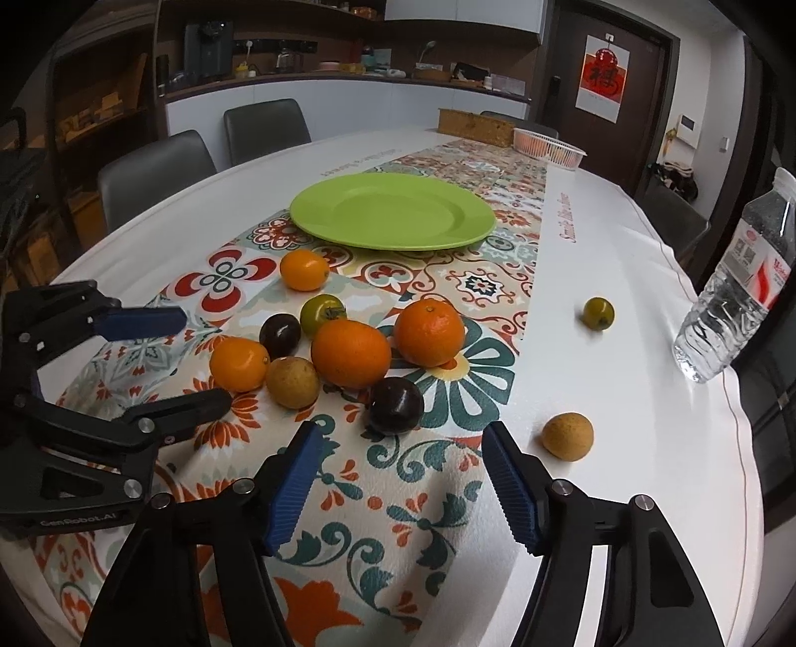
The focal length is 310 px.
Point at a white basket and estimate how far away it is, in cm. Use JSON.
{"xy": [547, 145], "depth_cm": 72.4}
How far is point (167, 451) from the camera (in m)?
0.122
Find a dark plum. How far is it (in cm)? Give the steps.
Location: (395, 406)
Edges: (365, 405), (424, 405)
Size in pixels = 424 - 365 = 59 px
True size ≈ 2.7 cm
Distance = focal length * true size / size in pixels = 310 * 2.7 / 59 = 14.2 cm
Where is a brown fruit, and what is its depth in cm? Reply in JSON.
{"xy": [567, 436], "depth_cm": 13.0}
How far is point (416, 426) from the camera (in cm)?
15.2
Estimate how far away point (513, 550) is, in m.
0.109
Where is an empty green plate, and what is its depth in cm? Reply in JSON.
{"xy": [392, 212], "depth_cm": 31.6}
